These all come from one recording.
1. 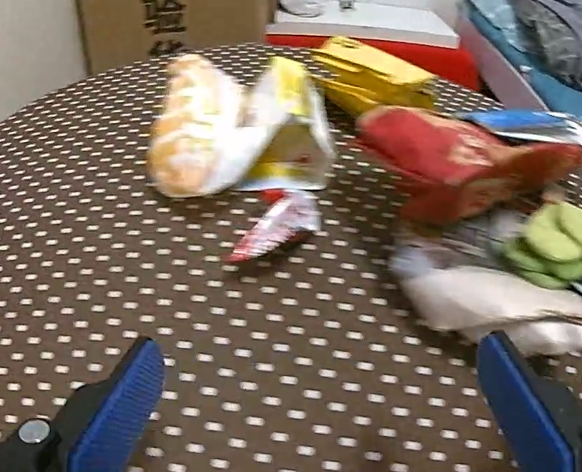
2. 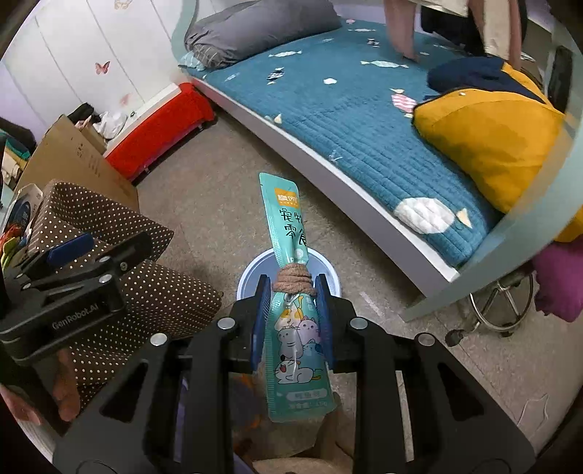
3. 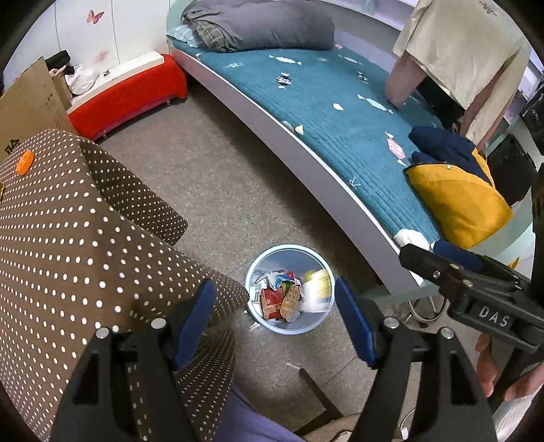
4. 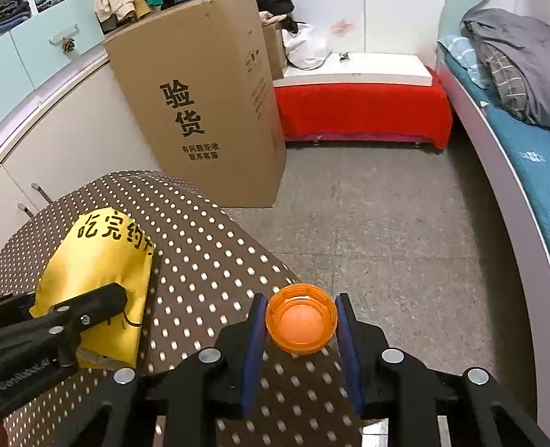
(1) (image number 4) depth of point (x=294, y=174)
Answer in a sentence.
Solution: The distance between the camera and point (x=294, y=174) comes out to 1281 millimeters.
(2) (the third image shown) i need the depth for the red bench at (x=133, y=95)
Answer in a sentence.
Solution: The red bench at (x=133, y=95) sits 859 millimeters from the camera.
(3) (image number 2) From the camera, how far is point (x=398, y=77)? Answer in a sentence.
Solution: The estimated depth of point (x=398, y=77) from the camera is 547 millimeters.
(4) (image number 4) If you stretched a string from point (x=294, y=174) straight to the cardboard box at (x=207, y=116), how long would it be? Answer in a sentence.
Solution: The Euclidean distance from point (x=294, y=174) to the cardboard box at (x=207, y=116) measures 516 millimeters.
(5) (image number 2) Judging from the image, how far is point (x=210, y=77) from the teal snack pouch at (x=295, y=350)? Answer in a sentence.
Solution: Going straight from point (x=210, y=77) to the teal snack pouch at (x=295, y=350) covers 1242 millimeters.
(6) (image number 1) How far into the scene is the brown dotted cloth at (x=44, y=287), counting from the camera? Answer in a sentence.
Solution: The distance from the camera to the brown dotted cloth at (x=44, y=287) is 205 millimeters.
